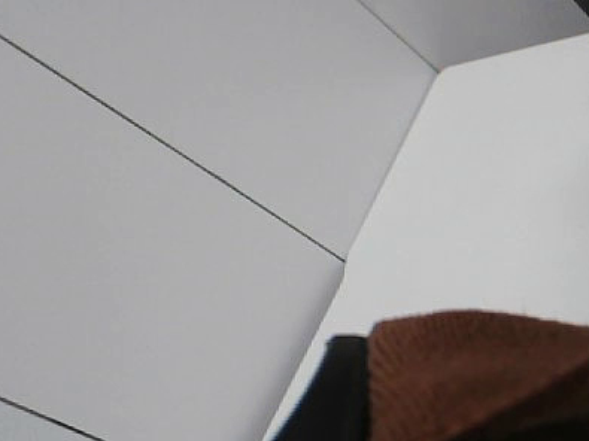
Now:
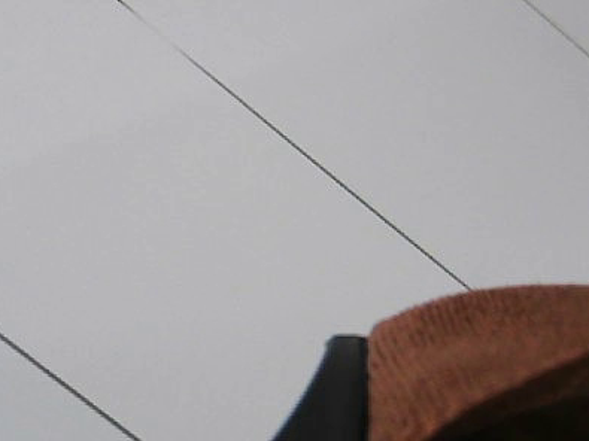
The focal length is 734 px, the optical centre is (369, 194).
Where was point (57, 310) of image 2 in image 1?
out of view
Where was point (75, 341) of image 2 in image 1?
out of view
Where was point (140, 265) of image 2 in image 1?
out of view
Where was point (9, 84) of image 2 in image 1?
out of view
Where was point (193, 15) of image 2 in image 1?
out of view
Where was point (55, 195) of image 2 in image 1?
out of view
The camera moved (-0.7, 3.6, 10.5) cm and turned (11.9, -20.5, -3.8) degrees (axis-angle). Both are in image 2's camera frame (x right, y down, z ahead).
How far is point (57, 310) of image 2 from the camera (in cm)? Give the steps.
In image 1: out of view, so can't triangulate
Estimated depth: about 79.1 cm
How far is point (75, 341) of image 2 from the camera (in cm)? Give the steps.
In image 1: out of view, so can't triangulate
Estimated depth: about 79.1 cm
